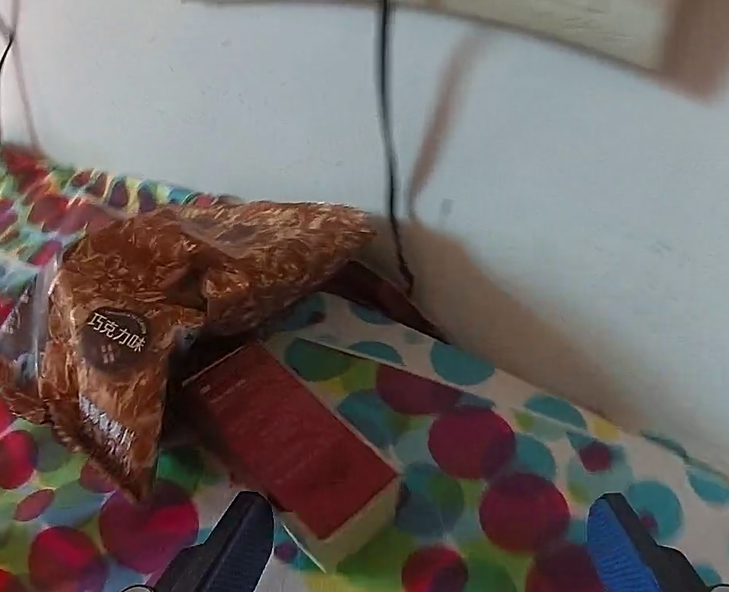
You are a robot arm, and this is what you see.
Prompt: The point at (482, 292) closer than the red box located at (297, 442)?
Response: nope

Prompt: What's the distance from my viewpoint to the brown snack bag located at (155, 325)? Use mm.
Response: About 128mm from the camera.

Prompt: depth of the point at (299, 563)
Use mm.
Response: It's about 131mm away.

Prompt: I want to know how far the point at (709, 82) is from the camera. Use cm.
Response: Maybe 11.7cm.

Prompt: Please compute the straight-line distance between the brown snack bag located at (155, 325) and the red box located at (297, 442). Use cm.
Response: Somewhere around 5.3cm.

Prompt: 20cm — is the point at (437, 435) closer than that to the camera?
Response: yep

